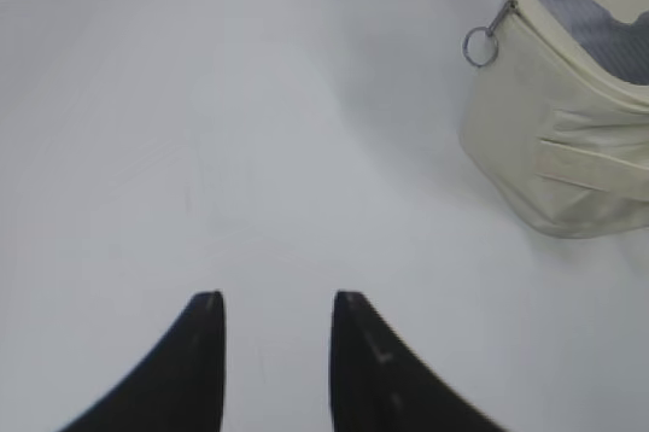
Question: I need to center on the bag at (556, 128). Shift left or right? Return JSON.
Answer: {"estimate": "right"}

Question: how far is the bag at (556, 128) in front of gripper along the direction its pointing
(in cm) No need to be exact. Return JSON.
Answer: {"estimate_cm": 28}

